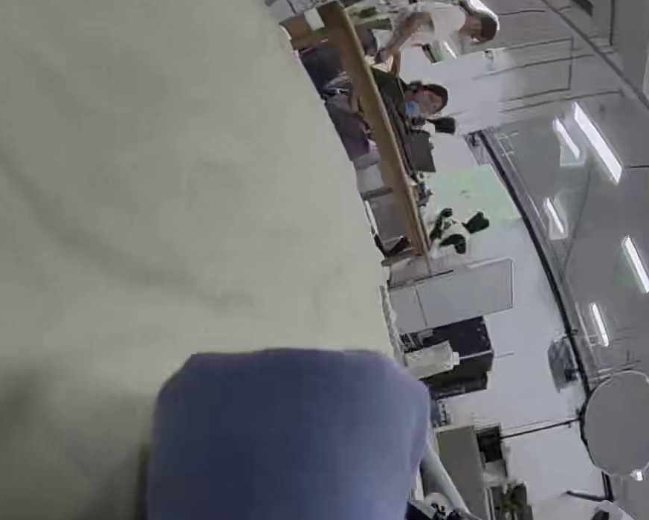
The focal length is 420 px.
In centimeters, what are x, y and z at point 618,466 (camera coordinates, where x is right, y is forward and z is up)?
(248.4, 266.7, -143.5)

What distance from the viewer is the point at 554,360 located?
7120 millimetres

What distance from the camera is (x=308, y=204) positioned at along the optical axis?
411 millimetres

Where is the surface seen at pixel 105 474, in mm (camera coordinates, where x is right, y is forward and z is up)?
(-51, 79, -48)

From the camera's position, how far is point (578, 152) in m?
6.934

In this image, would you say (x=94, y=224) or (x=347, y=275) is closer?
(x=94, y=224)

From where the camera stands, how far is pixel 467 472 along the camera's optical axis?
10.062 feet

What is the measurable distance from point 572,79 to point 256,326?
25.566 ft

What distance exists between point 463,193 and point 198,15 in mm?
5333

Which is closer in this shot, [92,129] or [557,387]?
[92,129]

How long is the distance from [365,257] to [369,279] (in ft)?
0.220

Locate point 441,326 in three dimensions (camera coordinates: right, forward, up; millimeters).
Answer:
(1664, 5867, -882)

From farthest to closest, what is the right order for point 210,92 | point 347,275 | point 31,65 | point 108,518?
point 347,275
point 210,92
point 31,65
point 108,518

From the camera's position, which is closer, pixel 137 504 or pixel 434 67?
pixel 137 504

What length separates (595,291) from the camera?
6841 millimetres

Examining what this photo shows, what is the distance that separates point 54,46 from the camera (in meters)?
0.115

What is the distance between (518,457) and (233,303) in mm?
7601

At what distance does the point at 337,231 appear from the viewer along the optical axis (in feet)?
1.700

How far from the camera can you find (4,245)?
0.250 ft

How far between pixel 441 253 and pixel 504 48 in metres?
4.307

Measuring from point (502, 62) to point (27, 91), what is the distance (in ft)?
24.366

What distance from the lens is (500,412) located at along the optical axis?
684.5 centimetres

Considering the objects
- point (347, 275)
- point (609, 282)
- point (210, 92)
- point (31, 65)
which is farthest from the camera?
point (609, 282)
